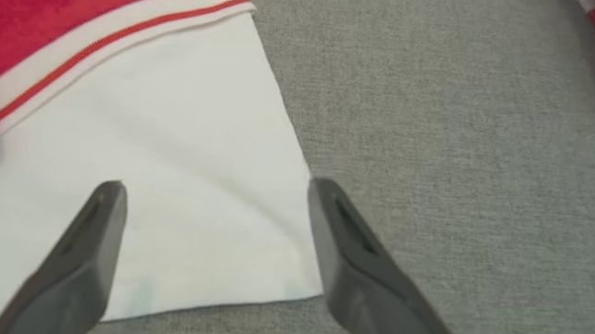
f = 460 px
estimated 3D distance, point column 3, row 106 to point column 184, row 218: 78 millimeters
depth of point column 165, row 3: 181 millimeters
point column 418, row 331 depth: 75 millimeters
